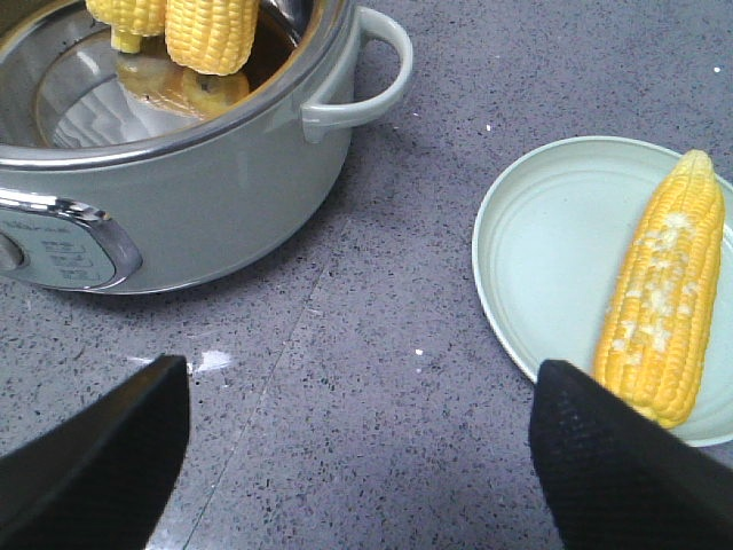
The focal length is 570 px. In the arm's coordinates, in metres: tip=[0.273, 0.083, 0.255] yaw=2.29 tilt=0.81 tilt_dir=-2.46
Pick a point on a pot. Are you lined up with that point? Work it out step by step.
Pot: at (133, 195)
Going straight down, the gripper lands at: (344, 477)
Offset right in the picture ≈ -0.092 m
Offset up in the picture ≈ 0.099 m
Picture right, in the arm's axes = (cos(yaw), sin(yaw)) = (cos(2.29), sin(2.29)) = (-0.659, 0.752)
Picture up, in the arm's axes = (-sin(yaw), cos(yaw)) = (-0.752, -0.659)
Move = offset right × picture right + offset up × picture up = -0.092 × (-0.659, 0.752) + 0.099 × (-0.752, -0.659) = (-0.014, -0.134) m
Goal = tip + move = (0.273, 0.083) + (-0.014, -0.134) = (0.259, -0.051) m
Distance to move = √((-0.014)² + (-0.134)²) = 0.135 m
Lined up (within 0.02 m)? 0.135 ≥ 0.02, so no
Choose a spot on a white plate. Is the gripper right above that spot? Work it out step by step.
White plate: at (558, 214)
Going straight down, the gripper lands at: (344, 477)
Offset right in the picture ≈ 0.135 m
Offset up in the picture ≈ 0.162 m
Picture right, in the arm's axes = (cos(yaw), sin(yaw)) = (cos(2.29), sin(2.29)) = (-0.659, 0.752)
Picture up, in the arm's axes = (-sin(yaw), cos(yaw)) = (-0.752, -0.659)
Move = offset right × picture right + offset up × picture up = 0.135 × (-0.659, 0.752) + 0.162 × (-0.752, -0.659) = (-0.211, -0.005) m
Goal = tip + move = (0.273, 0.083) + (-0.211, -0.005) = (0.062, 0.078) m
Distance to move = √((-0.211)² + (-0.005)²) = 0.211 m
Lined up (within 0.02 m)? 0.211 ≥ 0.02, so no
